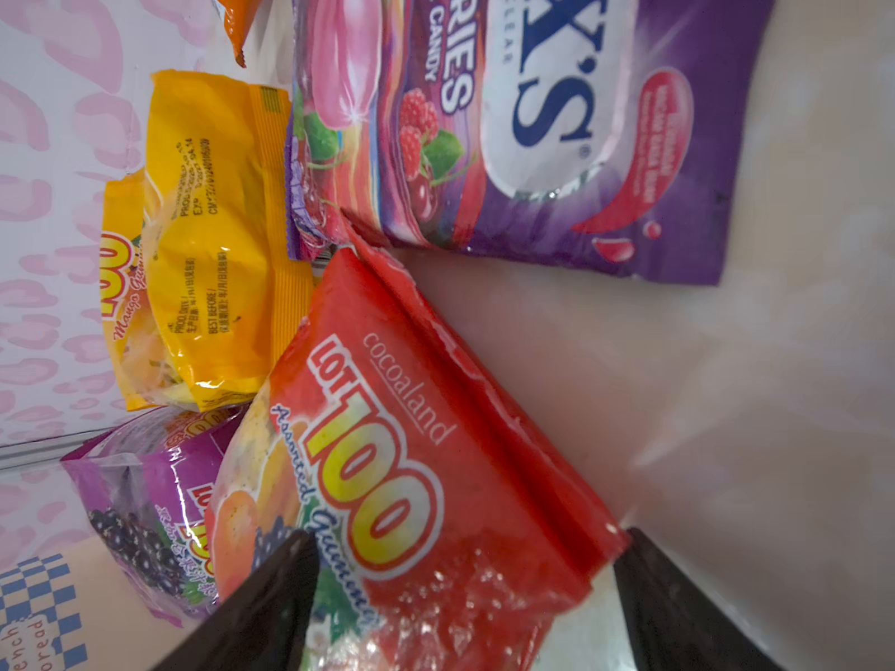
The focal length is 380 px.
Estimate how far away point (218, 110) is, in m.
0.164
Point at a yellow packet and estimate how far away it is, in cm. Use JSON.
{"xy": [228, 287], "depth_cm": 15.3}
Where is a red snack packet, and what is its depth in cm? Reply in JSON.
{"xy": [385, 450], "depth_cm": 10.2}
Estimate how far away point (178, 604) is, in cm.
23.0
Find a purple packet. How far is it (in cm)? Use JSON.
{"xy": [534, 133], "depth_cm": 9.1}
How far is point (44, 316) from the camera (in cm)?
49.3
